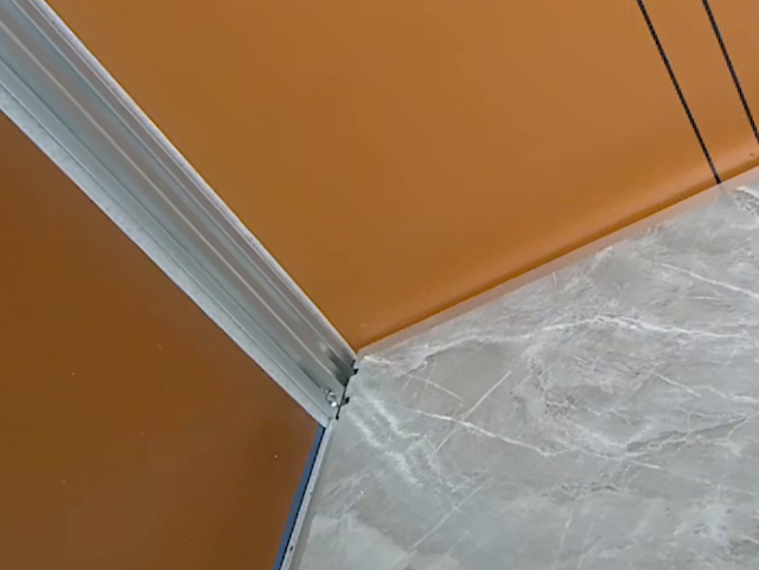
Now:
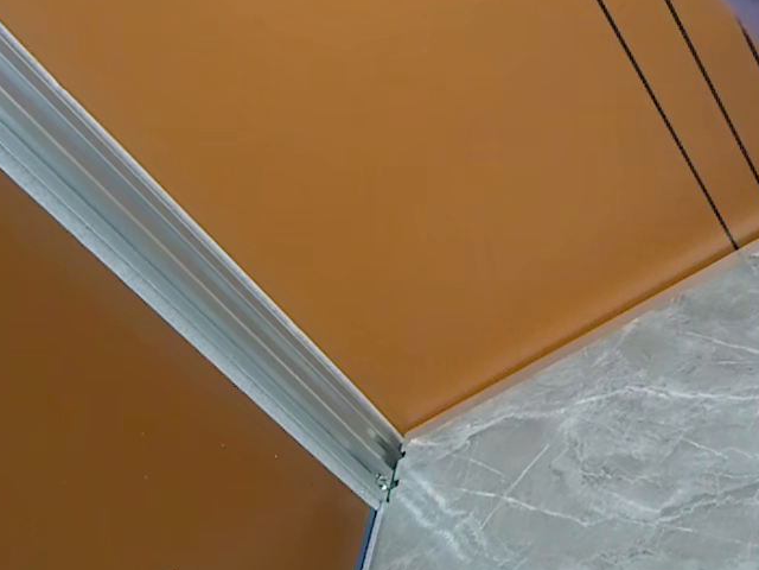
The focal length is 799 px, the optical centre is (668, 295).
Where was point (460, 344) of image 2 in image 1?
[422, 261]
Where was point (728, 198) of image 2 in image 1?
[716, 131]
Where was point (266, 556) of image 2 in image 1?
[204, 467]
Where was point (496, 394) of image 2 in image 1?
[458, 316]
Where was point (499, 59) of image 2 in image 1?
out of view
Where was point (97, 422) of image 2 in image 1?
[21, 312]
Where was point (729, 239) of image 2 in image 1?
[713, 171]
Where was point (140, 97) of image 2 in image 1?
out of view
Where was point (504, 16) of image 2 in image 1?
out of view
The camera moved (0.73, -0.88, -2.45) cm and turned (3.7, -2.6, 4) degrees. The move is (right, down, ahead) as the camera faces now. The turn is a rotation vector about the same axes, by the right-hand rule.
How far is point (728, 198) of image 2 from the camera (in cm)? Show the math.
In image 1: (716, 131)
Lens distortion: small, but non-square pixels can throw off triangulation
Estimated depth ≈ 59.1 cm
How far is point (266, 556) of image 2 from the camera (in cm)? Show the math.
In image 1: (204, 467)
Lens distortion: small, but non-square pixels can throw off triangulation
Estimated depth ≈ 54.3 cm
